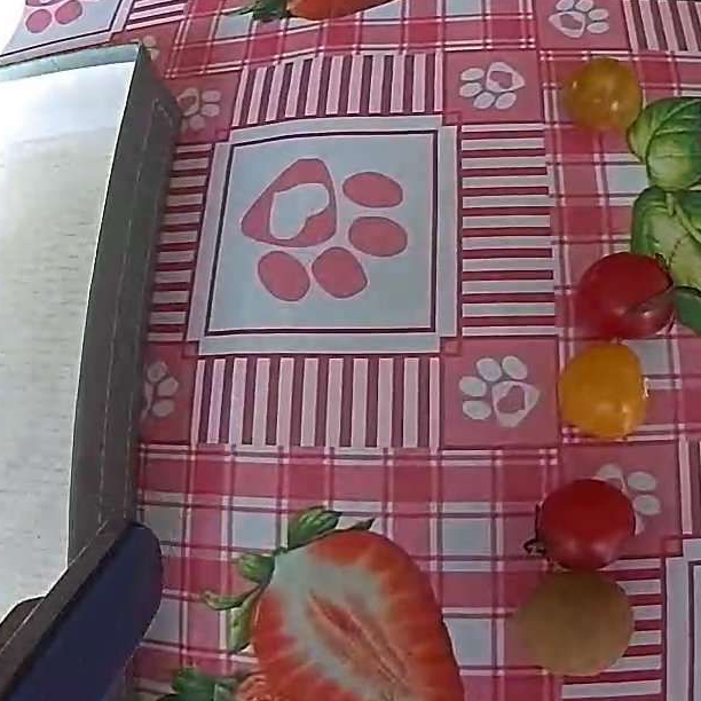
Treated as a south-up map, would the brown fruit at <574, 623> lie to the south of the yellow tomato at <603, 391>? no
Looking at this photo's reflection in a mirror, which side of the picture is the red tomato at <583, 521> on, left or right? left
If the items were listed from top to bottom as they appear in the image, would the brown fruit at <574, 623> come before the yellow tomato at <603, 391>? no
